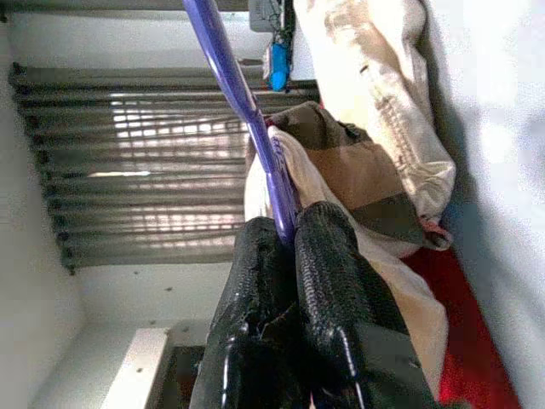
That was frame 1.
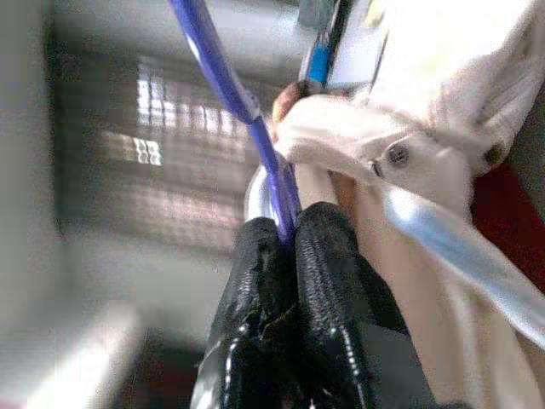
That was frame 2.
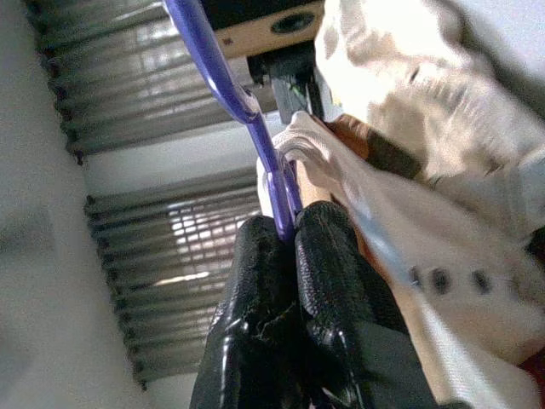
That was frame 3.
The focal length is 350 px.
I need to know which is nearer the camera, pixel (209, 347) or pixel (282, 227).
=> pixel (209, 347)
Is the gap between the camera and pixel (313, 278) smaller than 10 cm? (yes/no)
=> Yes
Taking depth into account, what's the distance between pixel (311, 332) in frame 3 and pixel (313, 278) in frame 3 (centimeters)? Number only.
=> 1
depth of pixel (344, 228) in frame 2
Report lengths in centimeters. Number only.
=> 7
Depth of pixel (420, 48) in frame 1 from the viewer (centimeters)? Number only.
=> 35
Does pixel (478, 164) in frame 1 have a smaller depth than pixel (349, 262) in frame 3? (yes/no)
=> No
